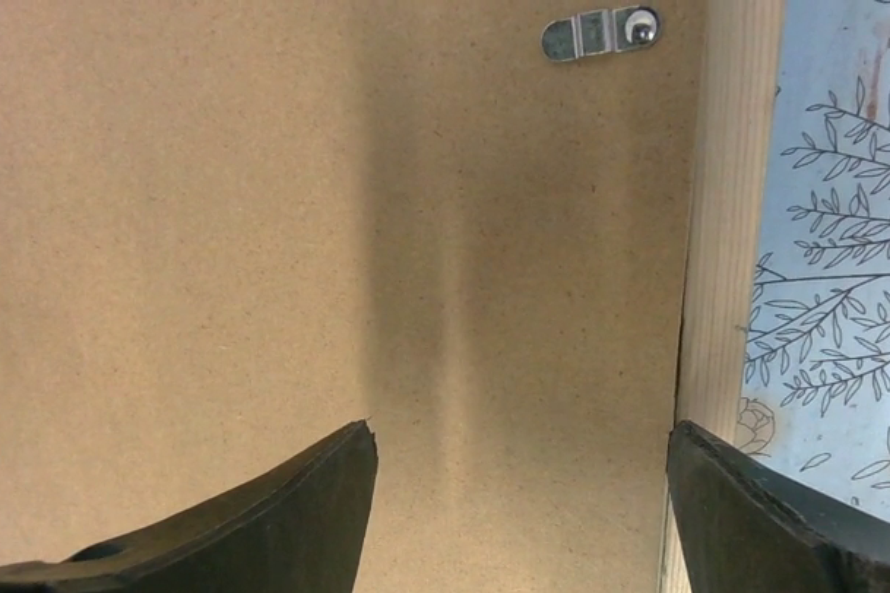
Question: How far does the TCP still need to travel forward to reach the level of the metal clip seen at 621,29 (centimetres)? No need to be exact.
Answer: 6

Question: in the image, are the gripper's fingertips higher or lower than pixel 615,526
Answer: higher

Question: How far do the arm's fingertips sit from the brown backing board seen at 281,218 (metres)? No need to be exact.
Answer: 0.09

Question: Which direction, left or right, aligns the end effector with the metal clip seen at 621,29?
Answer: right

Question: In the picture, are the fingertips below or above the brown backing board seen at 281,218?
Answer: below

